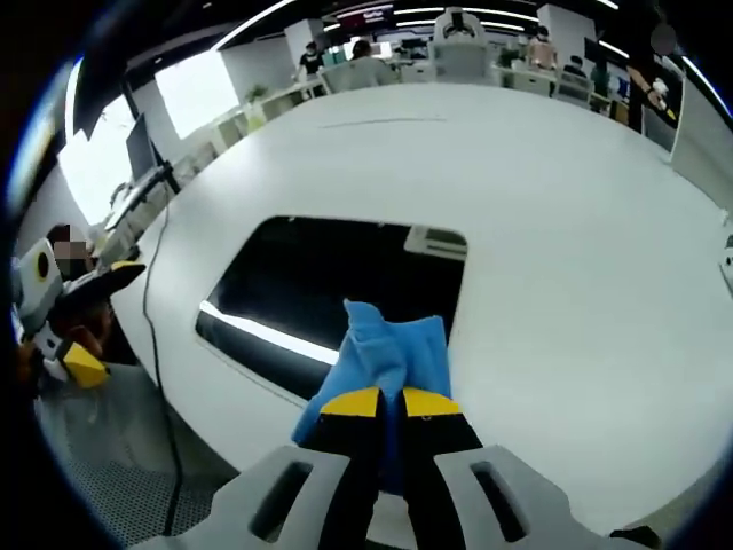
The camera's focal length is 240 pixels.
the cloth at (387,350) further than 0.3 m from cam No.
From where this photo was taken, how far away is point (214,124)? 2.902 m.
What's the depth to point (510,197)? 0.218 m.
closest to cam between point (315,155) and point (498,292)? Point (498,292).
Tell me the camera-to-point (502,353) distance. 0.134 m.
